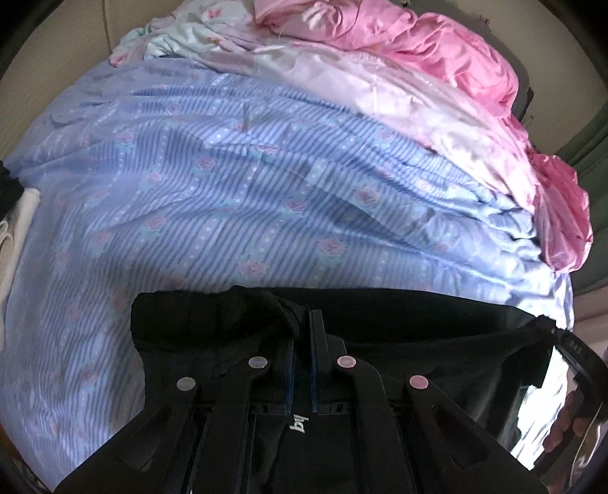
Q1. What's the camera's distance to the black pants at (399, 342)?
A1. ~14.4 cm.

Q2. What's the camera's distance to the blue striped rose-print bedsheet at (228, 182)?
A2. ~20.7 cm.

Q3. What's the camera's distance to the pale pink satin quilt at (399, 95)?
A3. ~25.2 cm.

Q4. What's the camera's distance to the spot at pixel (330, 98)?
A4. ~24.3 cm.

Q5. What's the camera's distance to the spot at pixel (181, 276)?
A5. ~17.4 cm.

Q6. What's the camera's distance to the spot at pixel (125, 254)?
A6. ~16.9 cm.

